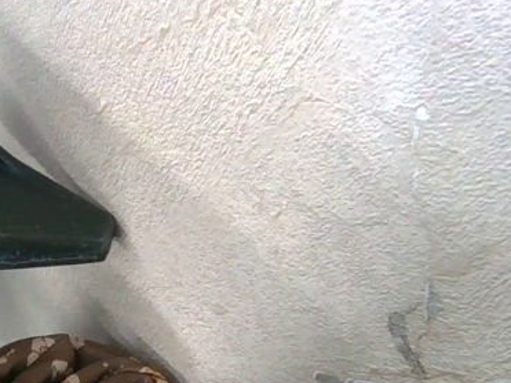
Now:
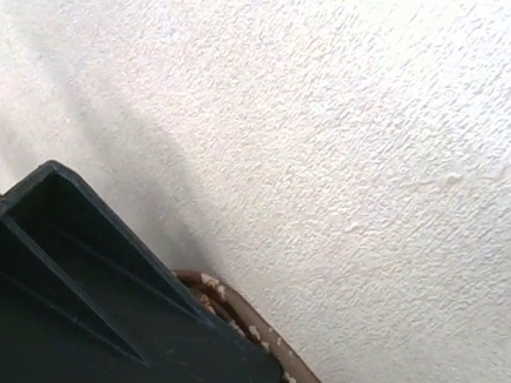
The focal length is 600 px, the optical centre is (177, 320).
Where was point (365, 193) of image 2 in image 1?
[104, 67]
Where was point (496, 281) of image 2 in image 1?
[217, 130]
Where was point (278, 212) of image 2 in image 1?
[46, 108]
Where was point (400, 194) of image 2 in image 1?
[129, 60]
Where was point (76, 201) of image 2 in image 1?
moved
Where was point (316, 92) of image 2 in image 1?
out of view
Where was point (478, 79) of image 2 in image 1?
out of view
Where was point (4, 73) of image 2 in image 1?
out of view
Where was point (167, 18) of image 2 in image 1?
out of view
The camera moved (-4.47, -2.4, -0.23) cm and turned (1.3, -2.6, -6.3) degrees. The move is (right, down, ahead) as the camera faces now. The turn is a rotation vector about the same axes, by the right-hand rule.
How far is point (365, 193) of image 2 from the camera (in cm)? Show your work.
Match in image 1: (104, 67)
Lens distortion: small
With the camera's turn undone = (104, 67) rotated by (-1.3, 2.6, 6.3) degrees = (159, 79)
Shift in x = 159 - 365 = -206 px
Pixels from centre = 159 - 177 = -18 px
Depth = (focal length * move right - pixels from centre * move ahead) / shift = (600 * (-4.47) - (-18) * (-0.23)) / (-206) = (-2682 - 4.14) / (-206) = -2686.14 / (-206) = 13.0 cm
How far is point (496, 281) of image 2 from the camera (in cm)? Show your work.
Match in image 1: (217, 130)
Lens distortion: small
With the camera's turn undone = (217, 130) rotated by (-1.3, 2.6, 6.3) degrees = (264, 151)
Shift in x = 264 - 496 = -232 px
Pixels from centre = 264 - 177 = 87 px
Depth = (focal length * move right - pixels from centre * move ahead) / shift = (600 * (-4.47) - 87 * (-0.23)) / (-232) = (-2682 - (-20.01)) / (-232) = -2661.99 / (-232) = 11.5 cm
